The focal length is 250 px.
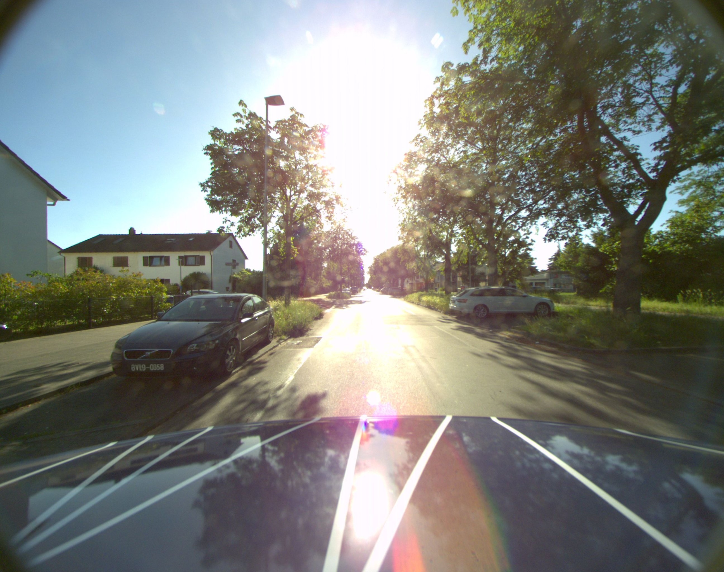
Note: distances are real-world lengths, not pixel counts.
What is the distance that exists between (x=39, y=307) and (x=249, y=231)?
6.55 m

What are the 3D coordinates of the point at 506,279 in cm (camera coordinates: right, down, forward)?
(1712, -106, 3033)

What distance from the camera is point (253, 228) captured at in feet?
38.3

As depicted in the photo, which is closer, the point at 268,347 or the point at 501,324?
the point at 268,347

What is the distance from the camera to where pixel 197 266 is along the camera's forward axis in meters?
30.7

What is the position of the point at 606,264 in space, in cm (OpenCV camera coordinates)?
(1721, -173, 1798)

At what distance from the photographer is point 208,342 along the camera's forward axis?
4346 millimetres

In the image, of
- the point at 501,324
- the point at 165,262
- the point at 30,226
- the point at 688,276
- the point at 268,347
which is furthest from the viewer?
the point at 165,262

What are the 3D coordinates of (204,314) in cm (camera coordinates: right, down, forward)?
(-384, 62, 615)

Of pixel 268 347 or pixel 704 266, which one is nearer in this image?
pixel 268 347

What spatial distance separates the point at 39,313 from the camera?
300 inches

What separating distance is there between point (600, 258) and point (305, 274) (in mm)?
34101

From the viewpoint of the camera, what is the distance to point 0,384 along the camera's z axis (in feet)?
14.0

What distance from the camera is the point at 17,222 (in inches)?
476

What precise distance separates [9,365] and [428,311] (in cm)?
1732

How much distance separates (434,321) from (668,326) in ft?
23.7

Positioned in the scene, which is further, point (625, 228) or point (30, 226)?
point (30, 226)

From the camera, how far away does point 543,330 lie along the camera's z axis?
8.10 metres

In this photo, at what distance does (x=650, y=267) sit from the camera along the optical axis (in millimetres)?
14646

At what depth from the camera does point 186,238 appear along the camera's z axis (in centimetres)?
3362

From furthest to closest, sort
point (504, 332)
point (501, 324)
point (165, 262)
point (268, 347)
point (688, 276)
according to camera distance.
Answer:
point (165, 262) > point (688, 276) > point (501, 324) > point (504, 332) > point (268, 347)

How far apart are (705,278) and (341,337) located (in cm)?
1785

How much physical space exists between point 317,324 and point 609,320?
10.3 metres
